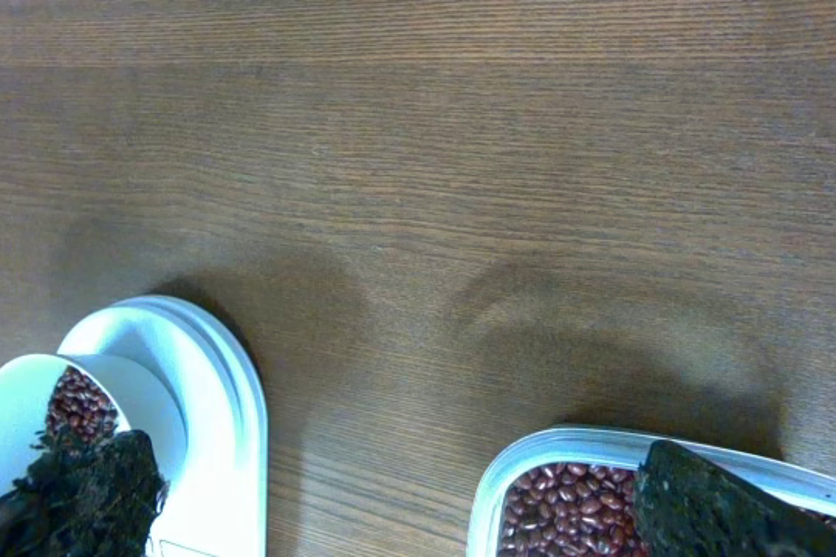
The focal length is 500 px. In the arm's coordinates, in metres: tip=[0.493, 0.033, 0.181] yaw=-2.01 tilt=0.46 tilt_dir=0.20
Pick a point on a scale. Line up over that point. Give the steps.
Scale: at (152, 330)
Going straight down, the gripper lands at: (502, 320)
Error right in the image ≈ -0.201 m
Error up in the image ≈ -0.010 m
Image right, in the arm's axes = (cos(yaw), sin(yaw)) = (cos(-2.01), sin(-2.01)) = (-0.425, -0.905)
Image up, in the arm's axes = (-sin(yaw), cos(yaw)) = (0.905, -0.425)
Move = error right × image right + error up × image up = -0.201 × (-0.425, -0.905) + (-0.010) × (0.905, -0.425) = (0.076, 0.186) m
Goal = tip + move = (0.493, 0.033) + (0.076, 0.186) = (0.569, 0.219) m
Length of the move = √(0.076² + 0.186²) = 0.201 m
Lined up before moving (within 0.02 m)? 0.201 ≥ 0.02, so no
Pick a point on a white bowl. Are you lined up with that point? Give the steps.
White bowl: at (11, 415)
Going straight down, the gripper lands at: (502, 320)
Error right in the image ≈ -0.277 m
Error up in the image ≈ -0.060 m
Image right, in the arm's axes = (cos(yaw), sin(yaw)) = (cos(-2.01), sin(-2.01)) = (-0.425, -0.905)
Image up, in the arm's axes = (-sin(yaw), cos(yaw)) = (0.905, -0.425)
Move = error right × image right + error up × image up = -0.277 × (-0.425, -0.905) + (-0.060) × (0.905, -0.425) = (0.063, 0.276) m
Goal = tip + move = (0.493, 0.033) + (0.063, 0.276) = (0.556, 0.309) m
Length of the move = √(0.063² + 0.276²) = 0.283 m
Lined up (within 0.02 m)? 0.283 ≥ 0.02, so no
